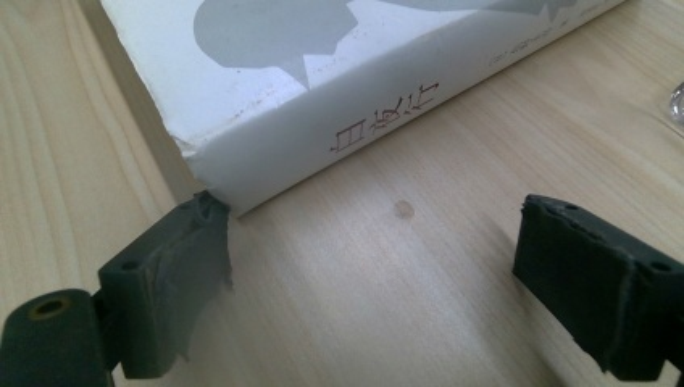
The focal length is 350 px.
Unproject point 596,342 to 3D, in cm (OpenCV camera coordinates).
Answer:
(5.0, 2.9, 6.8)

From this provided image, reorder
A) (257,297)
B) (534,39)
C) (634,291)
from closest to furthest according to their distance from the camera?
(634,291)
(257,297)
(534,39)

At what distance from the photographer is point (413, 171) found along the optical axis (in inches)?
4.55

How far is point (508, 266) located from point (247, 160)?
0.078 m

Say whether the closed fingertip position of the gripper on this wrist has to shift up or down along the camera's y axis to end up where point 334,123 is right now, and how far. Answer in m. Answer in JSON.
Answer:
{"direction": "up", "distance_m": 0.025}

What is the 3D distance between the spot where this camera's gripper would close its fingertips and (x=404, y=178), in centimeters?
1.8

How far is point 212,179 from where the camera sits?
0.252 feet

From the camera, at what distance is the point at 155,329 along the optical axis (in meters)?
0.060

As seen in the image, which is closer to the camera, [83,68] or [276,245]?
[276,245]

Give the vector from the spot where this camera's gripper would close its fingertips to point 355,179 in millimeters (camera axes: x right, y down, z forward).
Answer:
(-4, -13, 2)

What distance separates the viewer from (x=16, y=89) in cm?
13.4

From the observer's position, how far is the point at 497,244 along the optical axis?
0.339 ft

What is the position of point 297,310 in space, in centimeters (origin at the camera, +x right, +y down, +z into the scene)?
(-1.2, 3.1, 9.4)

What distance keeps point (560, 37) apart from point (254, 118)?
0.143 meters

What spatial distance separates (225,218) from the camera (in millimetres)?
86

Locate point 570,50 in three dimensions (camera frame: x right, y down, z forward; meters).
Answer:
(0.095, -0.059, 0.143)

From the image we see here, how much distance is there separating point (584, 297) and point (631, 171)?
2.83 inches

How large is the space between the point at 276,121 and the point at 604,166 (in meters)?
0.110

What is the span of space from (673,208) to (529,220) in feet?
0.213

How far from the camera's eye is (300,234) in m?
0.105

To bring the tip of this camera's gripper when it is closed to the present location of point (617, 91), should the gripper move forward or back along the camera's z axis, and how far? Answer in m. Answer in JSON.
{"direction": "forward", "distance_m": 0.020}

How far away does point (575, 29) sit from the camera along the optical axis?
14.9 centimetres

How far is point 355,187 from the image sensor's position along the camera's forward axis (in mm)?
113

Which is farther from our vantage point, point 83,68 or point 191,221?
point 83,68

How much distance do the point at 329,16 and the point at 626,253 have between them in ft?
0.260

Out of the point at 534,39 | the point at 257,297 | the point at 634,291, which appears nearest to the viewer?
the point at 634,291

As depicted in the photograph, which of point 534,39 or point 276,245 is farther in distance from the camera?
point 534,39
